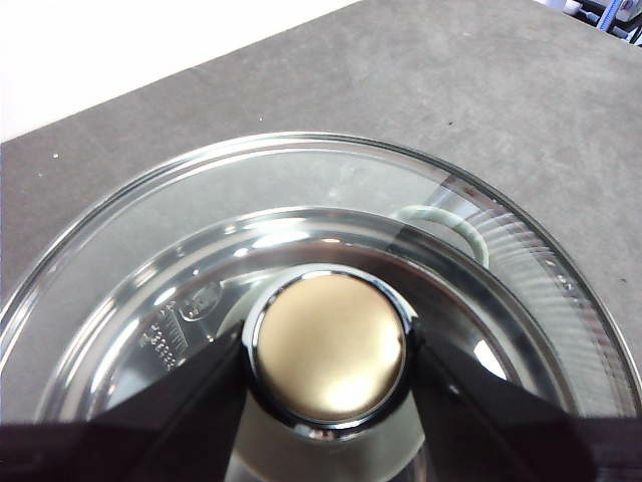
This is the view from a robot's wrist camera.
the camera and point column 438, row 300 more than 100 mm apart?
yes
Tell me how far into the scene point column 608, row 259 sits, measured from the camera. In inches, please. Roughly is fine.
roughly 17 in
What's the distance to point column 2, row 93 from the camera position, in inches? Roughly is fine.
roughly 18 in
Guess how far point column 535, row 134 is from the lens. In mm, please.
roughly 547 mm
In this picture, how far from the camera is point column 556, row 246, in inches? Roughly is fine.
roughly 7 in
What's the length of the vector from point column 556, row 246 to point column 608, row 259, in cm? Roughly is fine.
roughly 31 cm
